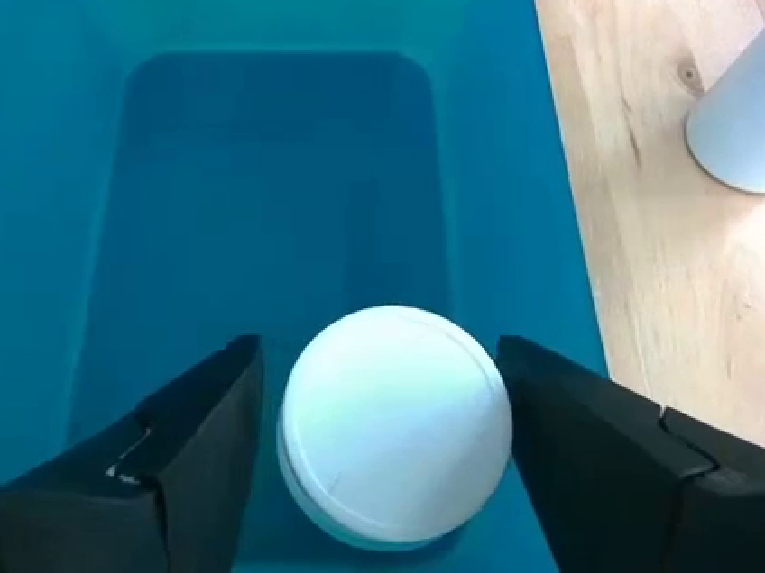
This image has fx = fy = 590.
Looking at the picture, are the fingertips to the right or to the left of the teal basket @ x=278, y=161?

right

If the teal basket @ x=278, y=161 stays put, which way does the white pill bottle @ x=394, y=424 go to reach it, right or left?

left

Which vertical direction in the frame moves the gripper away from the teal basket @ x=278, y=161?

down

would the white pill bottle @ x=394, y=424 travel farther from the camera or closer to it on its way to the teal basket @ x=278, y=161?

farther

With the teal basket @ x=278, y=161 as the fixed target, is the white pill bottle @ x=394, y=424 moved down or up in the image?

up

